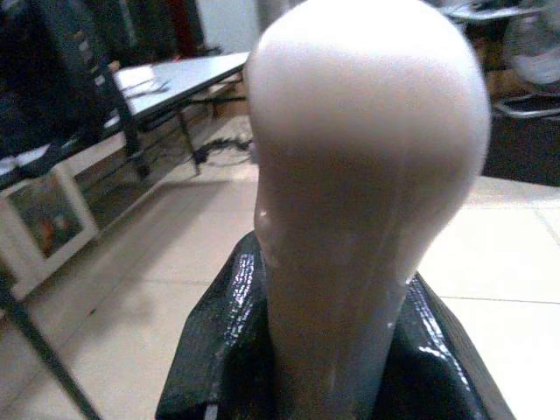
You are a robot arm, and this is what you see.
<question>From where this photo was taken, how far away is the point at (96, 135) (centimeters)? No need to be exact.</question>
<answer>70</answer>
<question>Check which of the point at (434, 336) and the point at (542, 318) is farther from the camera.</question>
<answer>point at (542, 318)</answer>
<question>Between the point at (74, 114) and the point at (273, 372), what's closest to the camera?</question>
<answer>point at (273, 372)</answer>
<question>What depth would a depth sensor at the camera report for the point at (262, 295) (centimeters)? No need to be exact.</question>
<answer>6</answer>
